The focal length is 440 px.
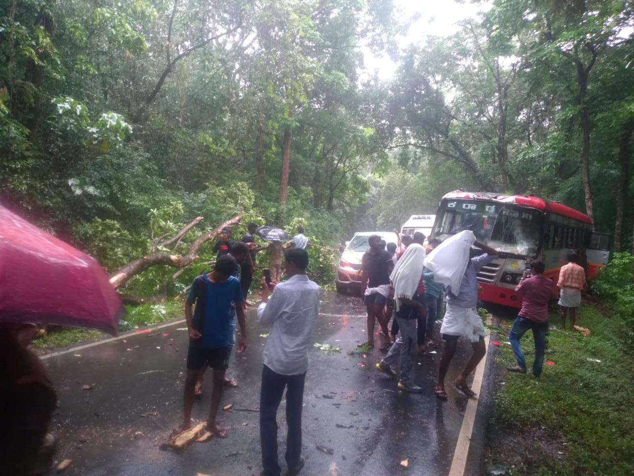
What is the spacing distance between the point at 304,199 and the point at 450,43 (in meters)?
10.8

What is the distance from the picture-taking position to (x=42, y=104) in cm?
1064

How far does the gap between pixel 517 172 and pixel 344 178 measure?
10.7 meters

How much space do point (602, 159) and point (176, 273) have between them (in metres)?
17.9

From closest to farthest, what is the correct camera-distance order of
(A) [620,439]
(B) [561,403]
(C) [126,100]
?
1. (A) [620,439]
2. (B) [561,403]
3. (C) [126,100]

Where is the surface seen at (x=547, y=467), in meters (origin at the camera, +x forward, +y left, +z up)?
(4.09, -2.14, -2.13)

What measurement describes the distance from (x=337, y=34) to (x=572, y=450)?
21.0 metres

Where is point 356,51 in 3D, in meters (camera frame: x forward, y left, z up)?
(22.58, -2.02, 9.56)

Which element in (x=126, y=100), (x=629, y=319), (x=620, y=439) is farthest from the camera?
(x=126, y=100)

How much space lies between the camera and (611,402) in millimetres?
5617

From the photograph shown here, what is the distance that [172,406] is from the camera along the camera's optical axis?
489cm

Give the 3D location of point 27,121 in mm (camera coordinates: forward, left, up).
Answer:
(10602, 6986, 2815)

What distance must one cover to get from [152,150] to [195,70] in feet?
11.9

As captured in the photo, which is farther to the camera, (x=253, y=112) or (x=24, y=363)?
(x=253, y=112)

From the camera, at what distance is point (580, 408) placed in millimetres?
5402

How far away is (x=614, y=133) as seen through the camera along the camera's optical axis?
15672mm

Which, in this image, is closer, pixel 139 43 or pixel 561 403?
pixel 561 403

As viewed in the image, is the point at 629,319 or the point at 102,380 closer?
the point at 102,380

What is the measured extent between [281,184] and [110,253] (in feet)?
39.7

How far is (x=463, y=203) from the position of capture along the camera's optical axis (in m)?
11.8

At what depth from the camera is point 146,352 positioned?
263 inches

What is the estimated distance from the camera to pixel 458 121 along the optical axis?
23.9 m

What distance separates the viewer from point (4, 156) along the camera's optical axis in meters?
9.14
